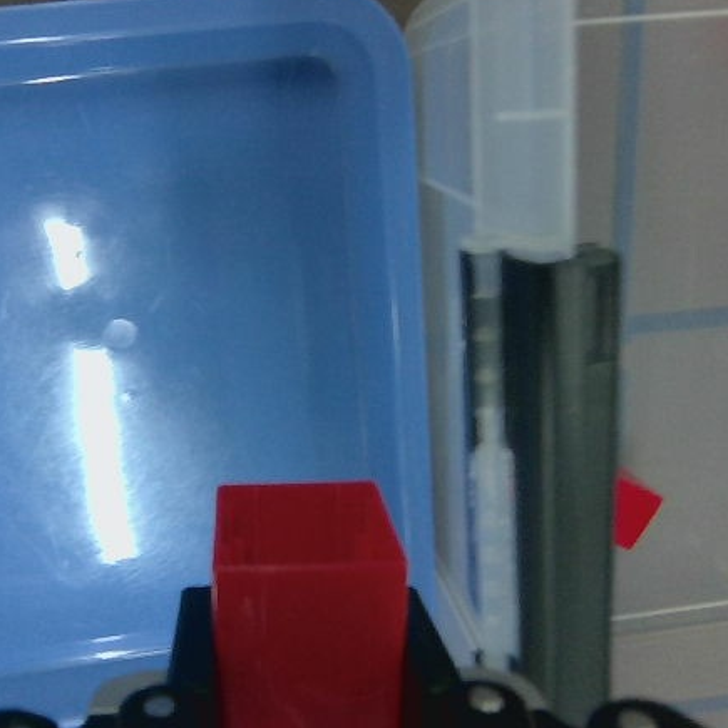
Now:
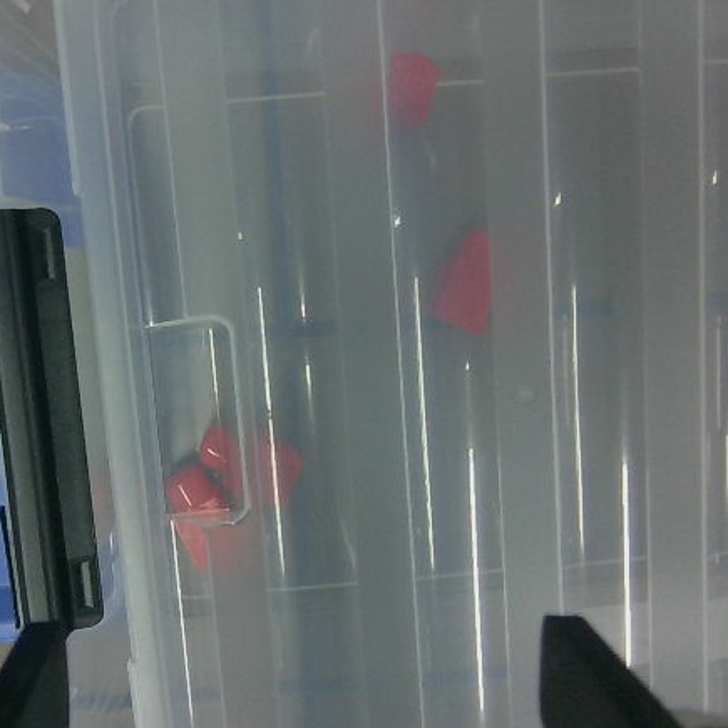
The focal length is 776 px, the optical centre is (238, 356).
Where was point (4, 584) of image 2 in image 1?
hidden
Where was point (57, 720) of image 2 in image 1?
on the gripper
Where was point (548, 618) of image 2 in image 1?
on the gripper
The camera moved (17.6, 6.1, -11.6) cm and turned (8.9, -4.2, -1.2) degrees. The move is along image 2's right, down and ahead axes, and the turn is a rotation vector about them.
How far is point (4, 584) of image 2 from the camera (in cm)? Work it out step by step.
Same point in image 1: hidden, so can't triangulate
Depth ≈ 48.3 cm
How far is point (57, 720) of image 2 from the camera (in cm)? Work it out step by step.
Same point in image 1: it moves with the camera, so can't triangulate
Depth ≈ 13.9 cm
